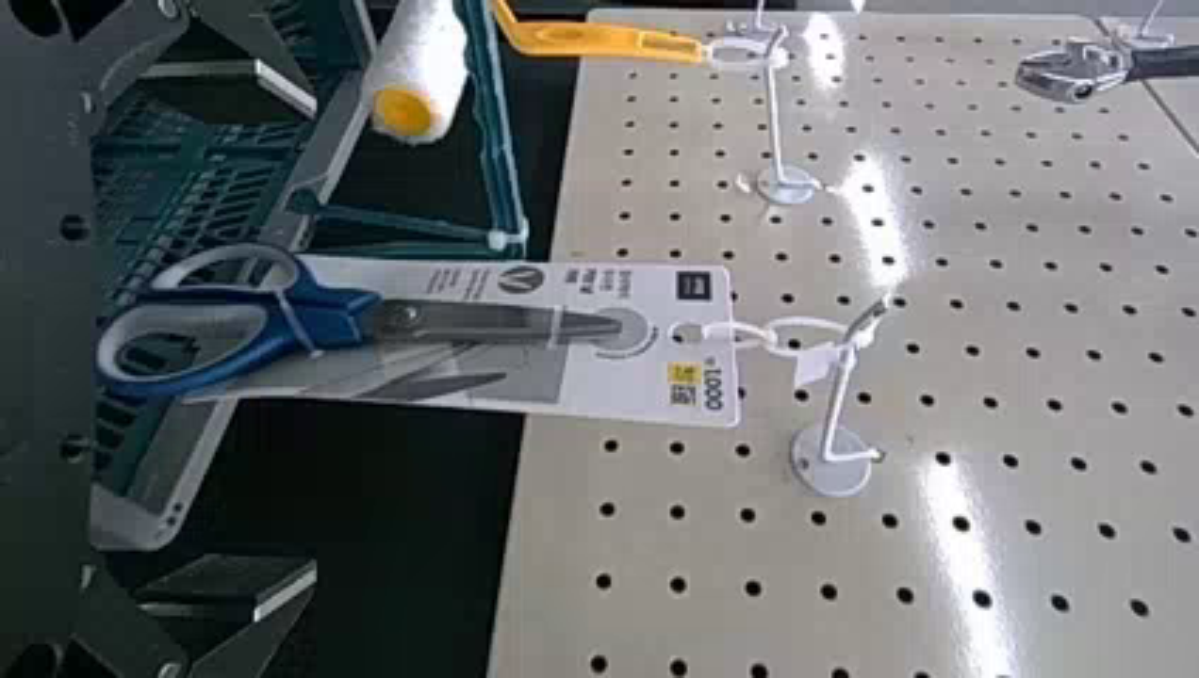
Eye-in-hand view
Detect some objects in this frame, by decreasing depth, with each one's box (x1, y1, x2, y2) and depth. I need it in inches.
- yellow handled tool: [492, 0, 704, 65]; 11.6 in
- white paint roller: [362, 0, 467, 144]; 10.6 in
- blue handled scissors: [96, 243, 622, 398]; 7.7 in

